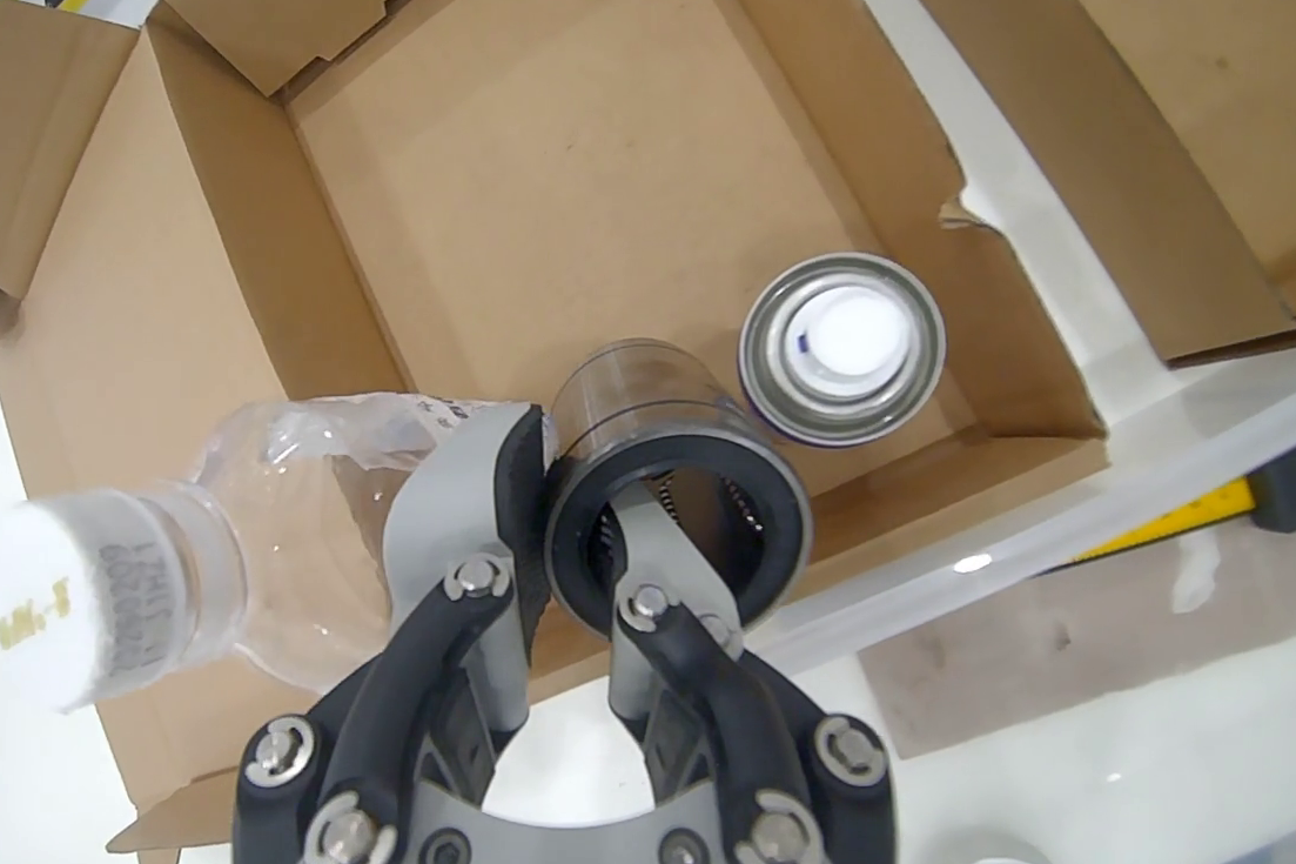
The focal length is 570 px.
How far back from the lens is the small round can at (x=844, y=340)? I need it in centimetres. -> Estimated at 10.6 centimetres.
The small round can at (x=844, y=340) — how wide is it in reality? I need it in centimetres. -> roughly 4.3 centimetres
